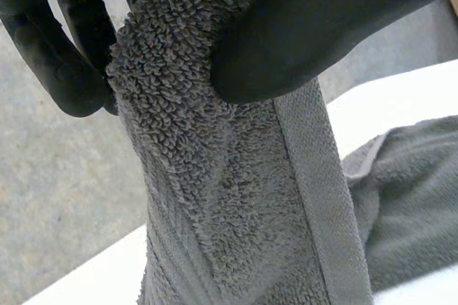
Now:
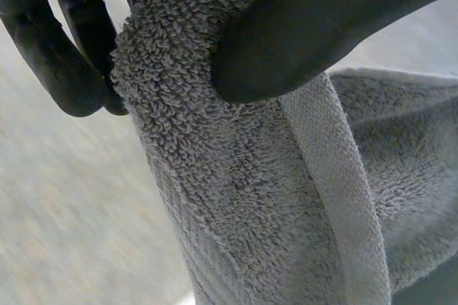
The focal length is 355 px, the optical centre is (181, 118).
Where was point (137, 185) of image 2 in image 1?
[84, 147]
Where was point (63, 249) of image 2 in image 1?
[21, 195]
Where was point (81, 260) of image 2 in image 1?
[36, 204]
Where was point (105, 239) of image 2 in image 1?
[56, 189]
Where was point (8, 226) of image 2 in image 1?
out of view
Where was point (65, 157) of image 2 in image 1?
[24, 122]
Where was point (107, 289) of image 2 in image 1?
[56, 226]
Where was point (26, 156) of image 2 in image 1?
out of view
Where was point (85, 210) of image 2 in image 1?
[40, 166]
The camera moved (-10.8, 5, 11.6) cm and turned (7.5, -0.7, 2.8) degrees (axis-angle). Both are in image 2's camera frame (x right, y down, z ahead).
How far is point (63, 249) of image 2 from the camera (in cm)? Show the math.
Match in image 1: (21, 195)
Lens distortion: small
With the camera's turn undone = (21, 195) rotated by (-7.5, 0.7, -2.8) degrees = (25, 253)
Shift in x = 25 - 63 = -38 px
Pixels from centre = 25 - 181 = -156 px
Depth = (focal length · move right - pixels from centre · move ahead) / shift = (355 · (-10.8) - (-156) · 11.6) / (-38) = (-3834 - (-1809.6)) / (-38) = -2024.4 / (-38) = 53.3 cm
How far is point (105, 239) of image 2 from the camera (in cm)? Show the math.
Match in image 1: (56, 189)
Lens distortion: small
With the camera's turn undone = (56, 189) rotated by (-7.5, 0.7, -2.8) degrees = (61, 245)
Shift in x = 61 - 105 = -44 px
Pixels from centre = 61 - 181 = -120 px
Depth = (focal length · move right - pixels from centre · move ahead) / shift = (355 · (-10.8) - (-120) · 11.6) / (-44) = (-3834 - (-1392)) / (-44) = -2442 / (-44) = 55.5 cm
